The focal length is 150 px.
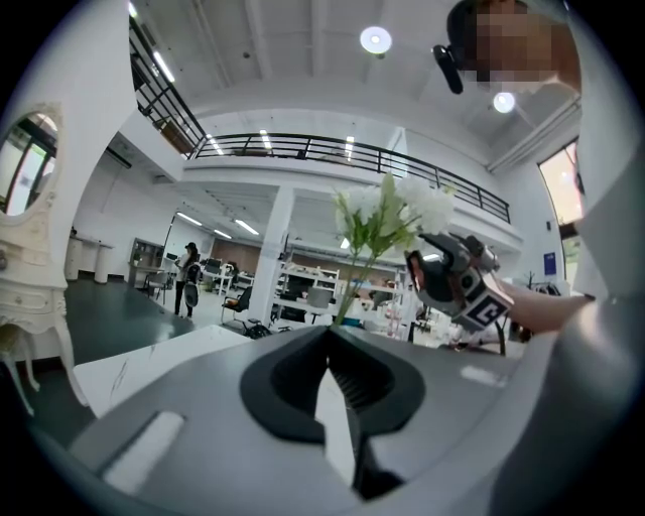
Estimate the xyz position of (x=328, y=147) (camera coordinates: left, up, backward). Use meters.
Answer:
(-0.076, 2.142, -2.654)

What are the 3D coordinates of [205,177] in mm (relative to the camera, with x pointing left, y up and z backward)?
(2242, 1459, -2246)

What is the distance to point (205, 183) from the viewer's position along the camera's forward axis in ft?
7.675

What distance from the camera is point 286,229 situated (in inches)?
84.90

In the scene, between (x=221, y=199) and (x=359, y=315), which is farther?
(x=221, y=199)

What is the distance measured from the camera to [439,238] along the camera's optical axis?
7.57 inches

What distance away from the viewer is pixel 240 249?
6.123 m

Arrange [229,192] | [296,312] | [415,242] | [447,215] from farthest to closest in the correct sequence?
[229,192], [296,312], [415,242], [447,215]

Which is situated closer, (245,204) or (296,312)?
(296,312)

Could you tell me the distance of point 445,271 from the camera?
0.679 ft

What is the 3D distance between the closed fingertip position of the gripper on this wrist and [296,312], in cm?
286.3

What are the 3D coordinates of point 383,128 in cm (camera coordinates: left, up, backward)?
(-199.8, 428.5, -405.6)

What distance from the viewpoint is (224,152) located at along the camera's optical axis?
2746 millimetres

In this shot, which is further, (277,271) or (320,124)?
(320,124)

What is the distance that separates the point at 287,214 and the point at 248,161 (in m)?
1.230

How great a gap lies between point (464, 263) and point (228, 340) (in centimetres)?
91.2

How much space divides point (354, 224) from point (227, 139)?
4.614m

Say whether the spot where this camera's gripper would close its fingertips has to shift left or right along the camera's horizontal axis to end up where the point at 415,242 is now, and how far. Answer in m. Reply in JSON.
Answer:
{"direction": "right", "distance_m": 0.098}

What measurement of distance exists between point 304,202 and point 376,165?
166.9 cm

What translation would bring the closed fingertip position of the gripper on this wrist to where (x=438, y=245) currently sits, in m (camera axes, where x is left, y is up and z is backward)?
(-0.164, 0.068, -0.086)

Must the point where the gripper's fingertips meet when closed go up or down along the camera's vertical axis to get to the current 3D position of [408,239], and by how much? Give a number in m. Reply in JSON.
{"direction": "up", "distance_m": 0.072}

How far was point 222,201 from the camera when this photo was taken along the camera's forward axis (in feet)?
11.757

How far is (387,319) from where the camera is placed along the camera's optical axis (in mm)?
2106

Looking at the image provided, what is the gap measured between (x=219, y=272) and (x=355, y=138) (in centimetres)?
717.9

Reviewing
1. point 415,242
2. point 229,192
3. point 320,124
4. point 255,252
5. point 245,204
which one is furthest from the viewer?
point 255,252

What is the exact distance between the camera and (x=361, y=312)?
2.185 metres

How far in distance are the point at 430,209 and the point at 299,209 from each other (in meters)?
3.636
